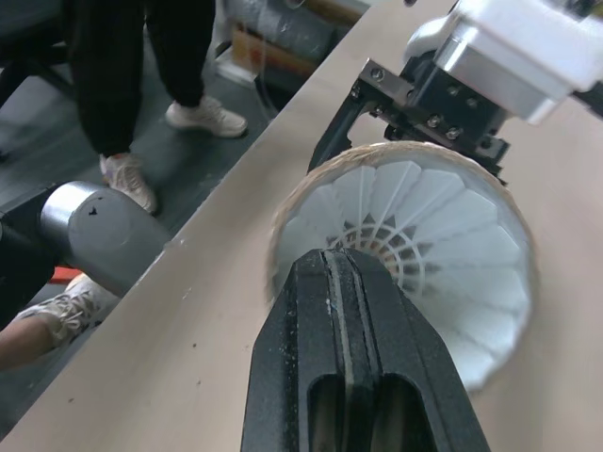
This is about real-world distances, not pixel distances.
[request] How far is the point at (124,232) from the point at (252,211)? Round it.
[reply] roughly 19 cm
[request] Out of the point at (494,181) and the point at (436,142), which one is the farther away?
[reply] The point at (436,142) is the farther one.
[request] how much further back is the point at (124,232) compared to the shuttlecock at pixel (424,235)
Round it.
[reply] 25 cm more distance.
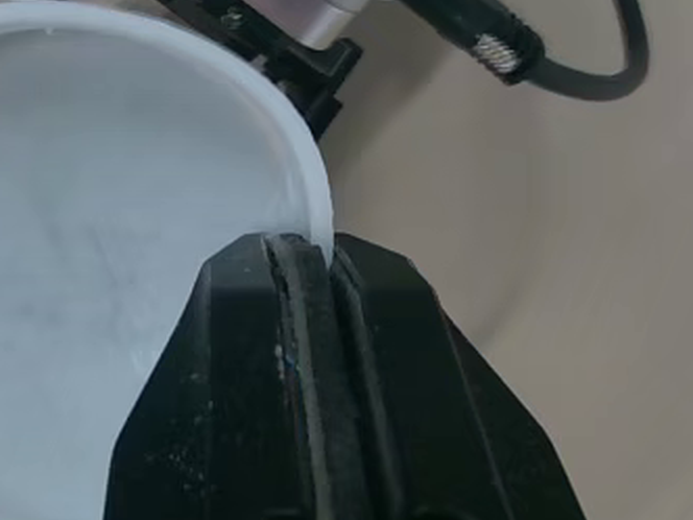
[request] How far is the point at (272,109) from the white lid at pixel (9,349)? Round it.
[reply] roughly 4 cm
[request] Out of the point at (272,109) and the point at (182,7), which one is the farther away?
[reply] The point at (182,7) is the farther one.
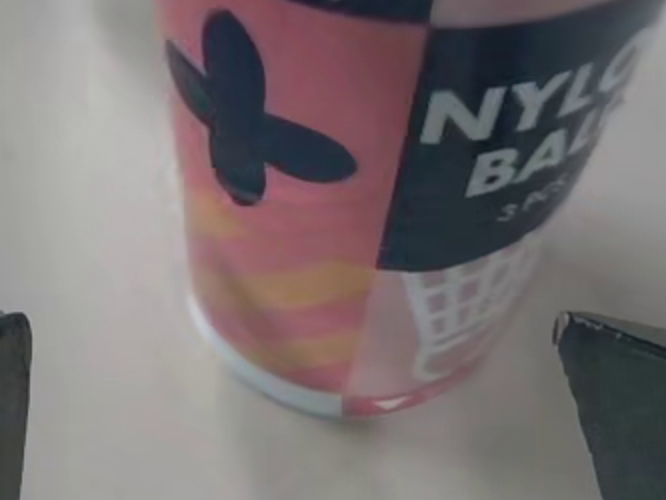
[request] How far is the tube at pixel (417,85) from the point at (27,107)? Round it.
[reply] roughly 13 cm
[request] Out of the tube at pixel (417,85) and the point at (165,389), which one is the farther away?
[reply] The point at (165,389) is the farther one.
